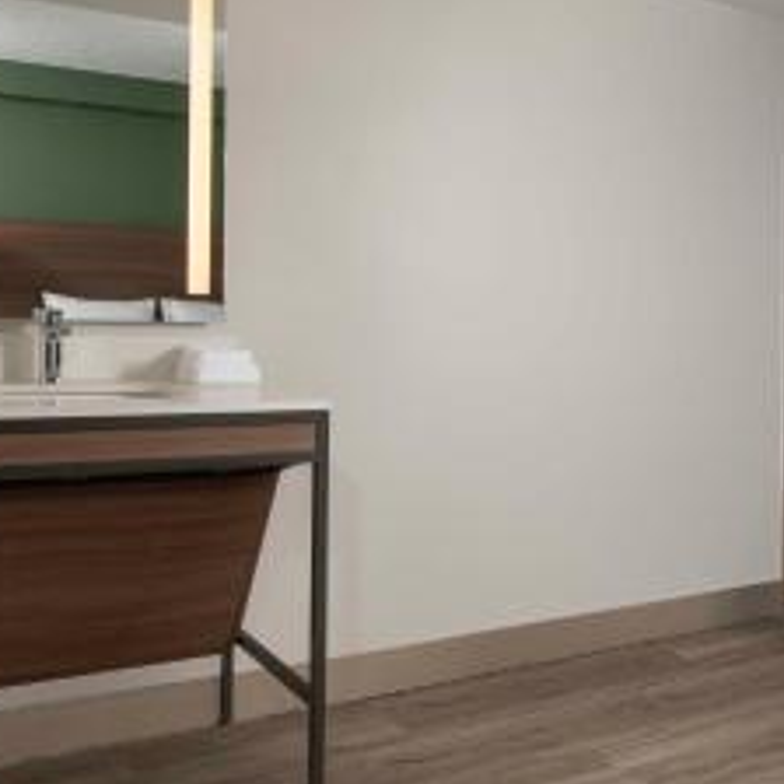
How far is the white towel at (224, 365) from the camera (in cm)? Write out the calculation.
Opposite edges: (177, 364), (260, 367)
Real span ≈ 19.0 cm
Span in pixels = √((260 - 177)² + (367 - 364)²) = 83 px
Focal length ≈ 1040 px
Depth = focal length · real span / span in pixels = 1040 · 19.0 / 83 = 238.1 cm
